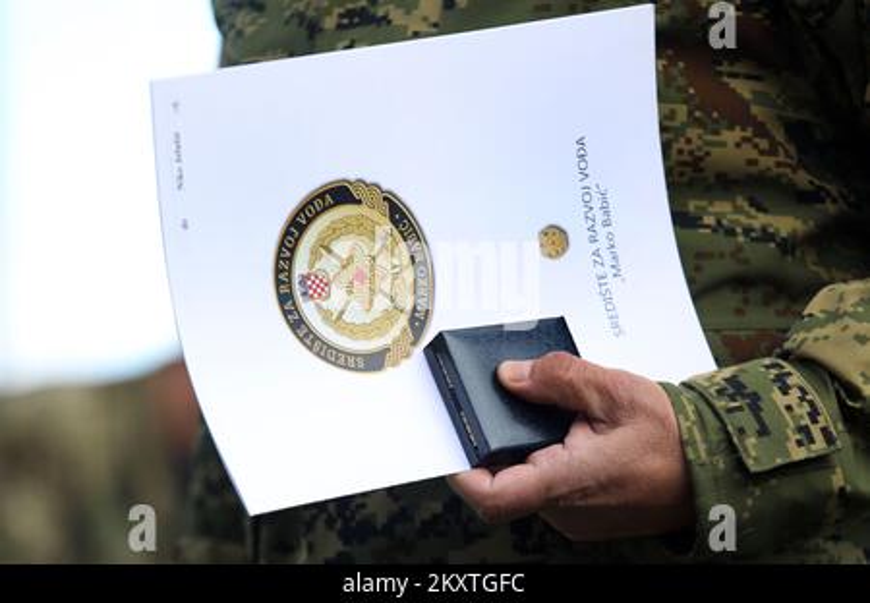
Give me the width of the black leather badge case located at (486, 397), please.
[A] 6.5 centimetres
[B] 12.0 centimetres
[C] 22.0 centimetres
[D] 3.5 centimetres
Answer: A
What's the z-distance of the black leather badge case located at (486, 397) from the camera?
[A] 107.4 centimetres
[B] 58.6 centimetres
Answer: A
